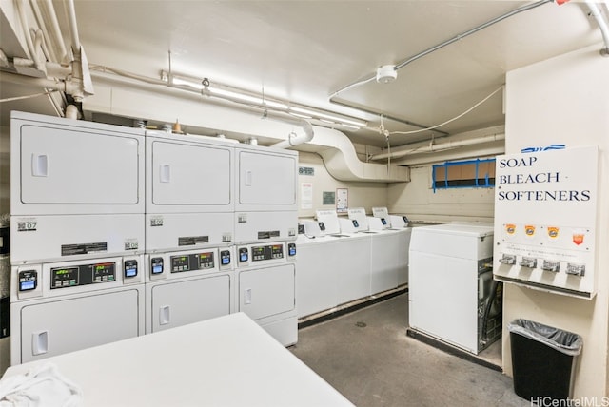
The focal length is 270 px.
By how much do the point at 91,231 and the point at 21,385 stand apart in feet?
3.40

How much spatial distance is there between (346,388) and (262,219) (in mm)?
1590

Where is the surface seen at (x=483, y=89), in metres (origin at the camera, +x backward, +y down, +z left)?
(-2.69, -1.14, -1.79)

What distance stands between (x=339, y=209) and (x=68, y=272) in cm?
363

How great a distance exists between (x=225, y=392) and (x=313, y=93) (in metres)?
2.60

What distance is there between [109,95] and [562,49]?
3.53 meters

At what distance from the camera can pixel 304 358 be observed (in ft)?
8.48

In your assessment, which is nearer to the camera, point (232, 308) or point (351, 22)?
point (351, 22)

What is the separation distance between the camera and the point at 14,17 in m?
1.07

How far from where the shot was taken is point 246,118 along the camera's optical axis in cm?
298

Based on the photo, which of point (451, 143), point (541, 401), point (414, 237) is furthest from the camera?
point (451, 143)

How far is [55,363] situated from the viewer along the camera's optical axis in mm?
1147

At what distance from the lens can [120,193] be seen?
1.86 m

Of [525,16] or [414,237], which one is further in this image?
[414,237]

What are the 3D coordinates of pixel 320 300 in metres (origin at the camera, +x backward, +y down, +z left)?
(-3.38, 1.21, -0.20)

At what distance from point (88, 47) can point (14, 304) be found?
176 centimetres

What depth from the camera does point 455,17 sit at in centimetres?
164

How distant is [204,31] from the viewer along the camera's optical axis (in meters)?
1.78

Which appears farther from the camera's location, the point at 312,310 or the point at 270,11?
the point at 312,310

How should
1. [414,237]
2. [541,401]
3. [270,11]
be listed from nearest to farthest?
[270,11] → [541,401] → [414,237]

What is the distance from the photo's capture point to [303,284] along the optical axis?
10.5 ft

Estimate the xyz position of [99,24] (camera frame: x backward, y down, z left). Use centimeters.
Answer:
(-171, -114, 130)

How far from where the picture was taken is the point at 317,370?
241cm
